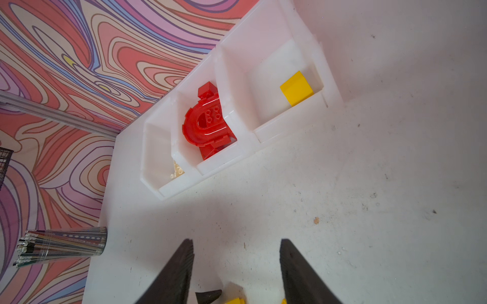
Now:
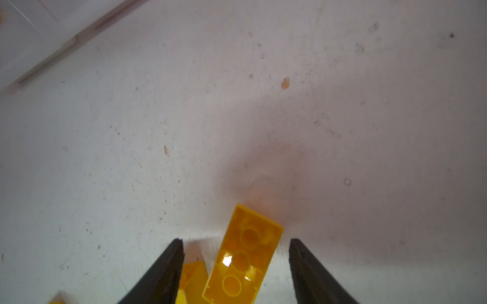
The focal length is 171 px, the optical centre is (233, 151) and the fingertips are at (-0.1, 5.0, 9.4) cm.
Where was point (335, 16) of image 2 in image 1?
[347, 184]
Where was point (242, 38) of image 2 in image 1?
[289, 187]
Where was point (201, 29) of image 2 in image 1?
[266, 177]
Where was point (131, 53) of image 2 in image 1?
[230, 184]
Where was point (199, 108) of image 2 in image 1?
[264, 224]
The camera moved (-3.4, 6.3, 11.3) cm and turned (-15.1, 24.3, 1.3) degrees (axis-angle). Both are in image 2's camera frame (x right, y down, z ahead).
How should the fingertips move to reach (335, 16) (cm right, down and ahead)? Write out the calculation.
Match in image 1: (347, 184)
Lens distortion: small, but non-square pixels can throw off triangulation
Estimated depth: about 11.8 cm
Right of the camera: about 7.1 cm
Down from the camera: about -8.8 cm
From the fingertips = (right, down, depth) - fingertips = (7.1, -8.8, 11.8) - (-0.1, 5.0, 9.4) = (7.2, -13.8, 2.4) cm
If I closed now, would that point be between the fingertips? no
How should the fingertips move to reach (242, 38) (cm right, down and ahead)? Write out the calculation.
Match in image 1: (289, 187)
Lens distortion: small, but non-square pixels can throw off triangulation
Estimated depth: about 13.4 cm
Right of the camera: about 0.7 cm
Down from the camera: about -8.3 cm
From the fingertips = (right, down, depth) - fingertips = (0.7, -8.3, 13.4) - (-0.1, 5.0, 9.4) = (0.8, -13.3, 4.0) cm
If I closed now, would that point be between the fingertips? no
